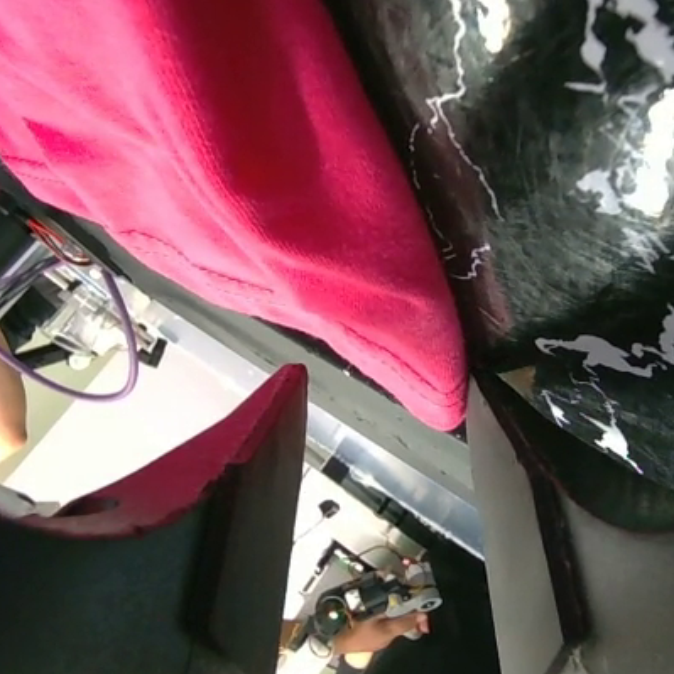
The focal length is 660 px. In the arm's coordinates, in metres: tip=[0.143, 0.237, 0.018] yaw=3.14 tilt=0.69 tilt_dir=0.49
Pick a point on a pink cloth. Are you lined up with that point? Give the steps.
Pink cloth: at (129, 31)
Where the gripper would land if lowered vertically: (386, 375)
Offset right in the image ≈ -0.029 m
Offset up in the image ≈ 0.091 m
Image right, in the arm's axes = (cos(yaw), sin(yaw)) = (cos(3.14), sin(3.14)) = (-1.000, 0.002)
Image up, in the arm's axes = (-sin(yaw), cos(yaw)) = (-0.002, -1.000)
Move = offset right · image right + offset up · image up = -0.029 · (-1.000, 0.002) + 0.091 · (-0.002, -1.000) = (0.029, -0.091) m
New position = tip + move = (0.143, 0.237) + (0.029, -0.091) = (0.172, 0.146) m
Length of the move = √(0.029² + (-0.091)²) = 0.096 m
Lined up (within 0.02 m)? 0.096 ≥ 0.02, so no
